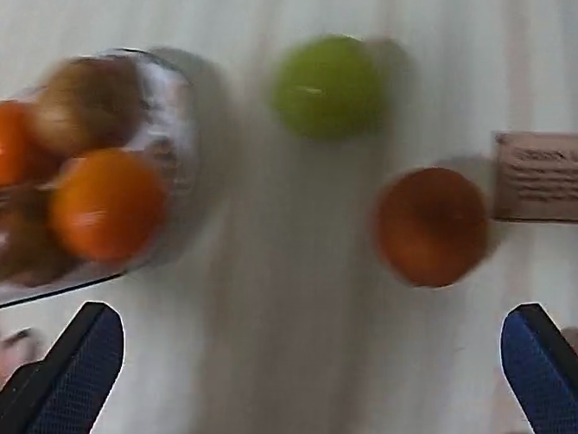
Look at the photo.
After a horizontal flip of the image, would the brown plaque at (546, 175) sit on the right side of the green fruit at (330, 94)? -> no
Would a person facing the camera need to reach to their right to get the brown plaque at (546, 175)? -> no
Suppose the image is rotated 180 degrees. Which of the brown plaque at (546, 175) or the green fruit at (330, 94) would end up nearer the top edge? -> the brown plaque
